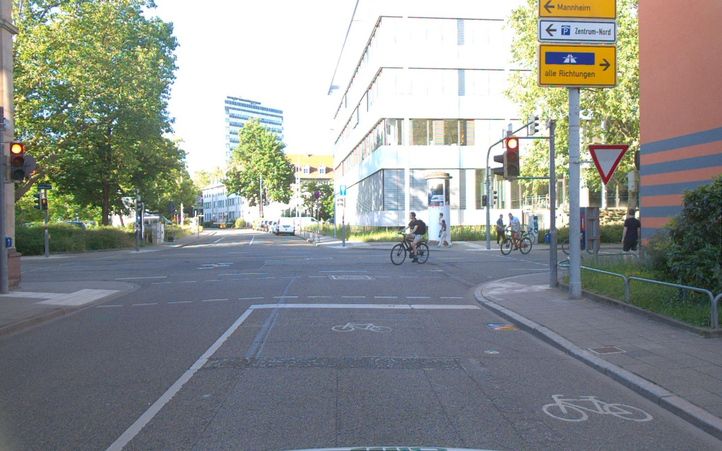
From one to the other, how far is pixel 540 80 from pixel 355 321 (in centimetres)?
548

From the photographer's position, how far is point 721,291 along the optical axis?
28.2 feet

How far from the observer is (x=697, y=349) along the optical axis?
707cm

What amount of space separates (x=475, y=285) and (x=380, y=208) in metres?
33.9

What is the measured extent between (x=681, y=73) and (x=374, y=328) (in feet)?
37.6

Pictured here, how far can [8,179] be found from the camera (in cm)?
1375

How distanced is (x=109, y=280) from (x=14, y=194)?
151 inches

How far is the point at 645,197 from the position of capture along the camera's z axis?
17179 millimetres

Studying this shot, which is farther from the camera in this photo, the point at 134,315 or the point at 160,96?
the point at 160,96

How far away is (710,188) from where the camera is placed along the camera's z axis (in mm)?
8717

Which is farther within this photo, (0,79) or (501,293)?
(0,79)

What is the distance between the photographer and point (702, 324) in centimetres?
796

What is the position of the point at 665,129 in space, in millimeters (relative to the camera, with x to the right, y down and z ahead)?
(7985, -2361, 16229)

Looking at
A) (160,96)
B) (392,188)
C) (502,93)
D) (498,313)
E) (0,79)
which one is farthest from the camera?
(392,188)

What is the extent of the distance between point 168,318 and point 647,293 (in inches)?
316

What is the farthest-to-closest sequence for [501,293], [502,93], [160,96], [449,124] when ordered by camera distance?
[449,124] → [502,93] → [160,96] → [501,293]

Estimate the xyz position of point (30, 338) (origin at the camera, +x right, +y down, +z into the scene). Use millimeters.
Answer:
(-4994, 1642, 9013)

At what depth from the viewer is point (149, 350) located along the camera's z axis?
7.70 m

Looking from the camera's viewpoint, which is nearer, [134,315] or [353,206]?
[134,315]

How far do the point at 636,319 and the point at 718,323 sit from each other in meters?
1.28

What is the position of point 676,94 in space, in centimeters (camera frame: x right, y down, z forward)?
(802, -314, 1573)

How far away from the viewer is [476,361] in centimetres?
702

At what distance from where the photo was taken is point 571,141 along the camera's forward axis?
107 feet
